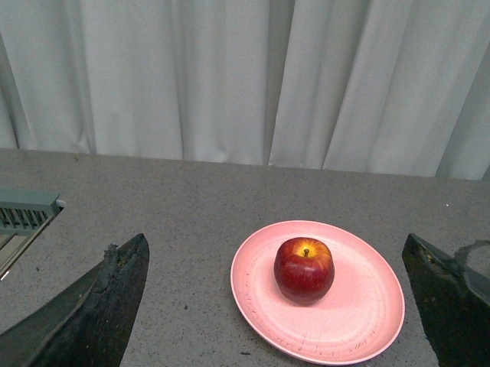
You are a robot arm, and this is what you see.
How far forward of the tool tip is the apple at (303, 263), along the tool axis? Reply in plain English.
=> The gripper's remaining advance to be level with the apple at (303, 263) is 19.0 centimetres.
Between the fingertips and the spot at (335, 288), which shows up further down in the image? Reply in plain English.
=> In the image, the spot at (335, 288) appears further down.
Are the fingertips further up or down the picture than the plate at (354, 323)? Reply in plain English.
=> In the picture, the fingertips appear further up.
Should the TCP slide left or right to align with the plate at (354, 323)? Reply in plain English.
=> Relative to the gripper, the plate at (354, 323) is on the right.
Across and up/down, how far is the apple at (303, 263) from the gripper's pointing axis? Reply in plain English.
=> Aligning the claw with the apple at (303, 263) in the tool frame takes 6.0 centimetres to the right and 19.2 centimetres down.
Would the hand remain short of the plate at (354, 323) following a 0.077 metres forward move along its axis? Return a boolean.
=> True
